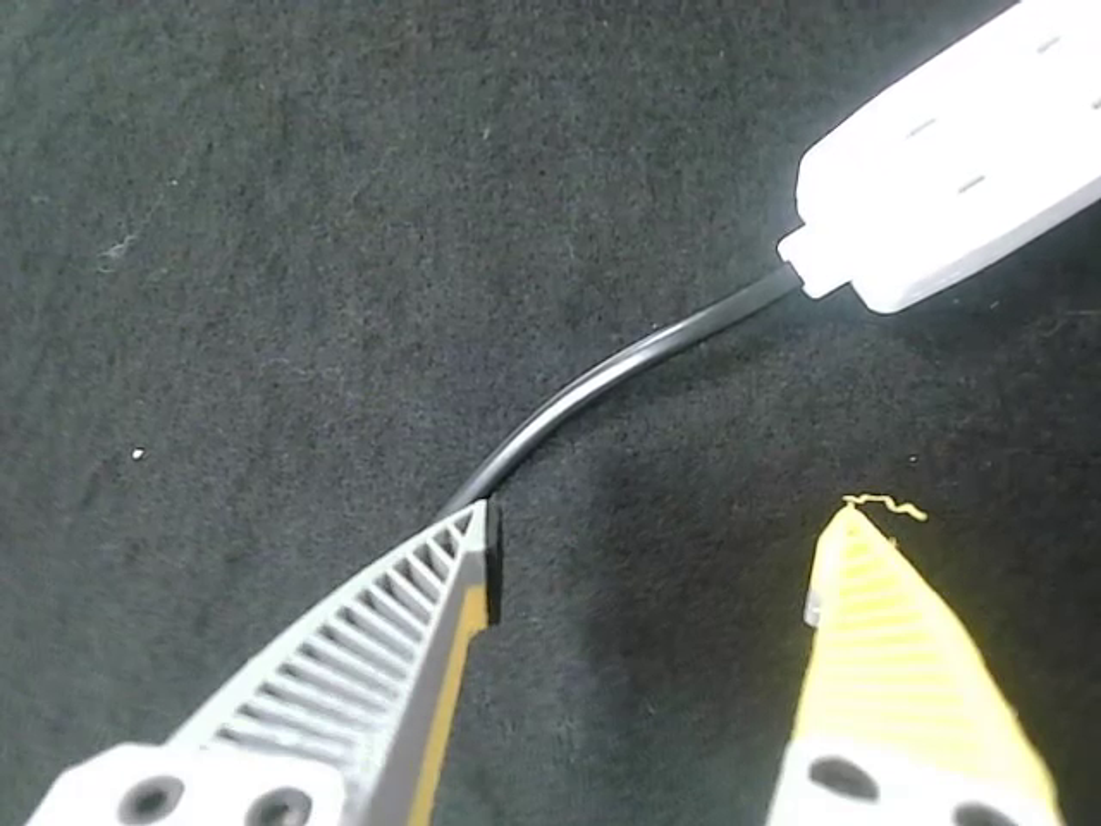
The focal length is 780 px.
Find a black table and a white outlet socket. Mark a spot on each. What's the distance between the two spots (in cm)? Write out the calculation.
Black table: at (260, 258), depth ≈ 17.4 cm
White outlet socket: at (947, 145), depth ≈ 11.8 cm
Gap in the image plane ≈ 12.3 cm
Depth gap = 17.4 - 11.8 = 5.6 cm
Total distance = √(gap in the image plane² + depth gap²) = √(12.3² + 5.6²) = 13.5 cm
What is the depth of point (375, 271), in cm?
16.5
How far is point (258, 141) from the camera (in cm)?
18.0
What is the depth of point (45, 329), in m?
0.188
